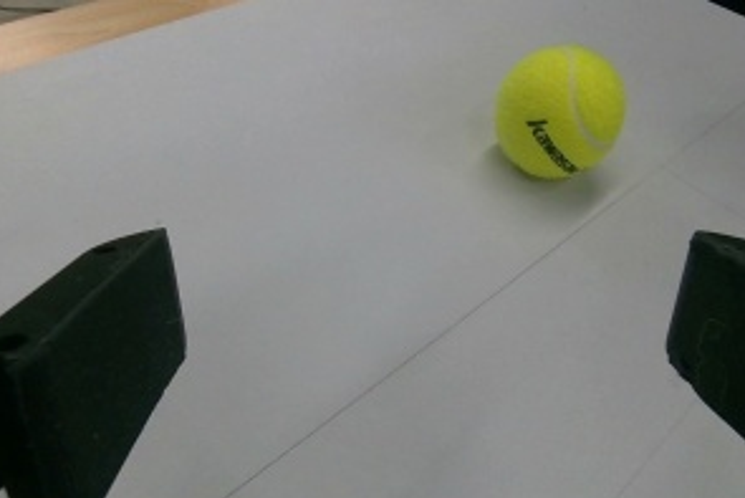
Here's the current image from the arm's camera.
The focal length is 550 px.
Q: Is the width of the ball under 3 cm?
A: No.
Q: Which horizontal direction must the ball itself travel to be centred in the picture?
A: left
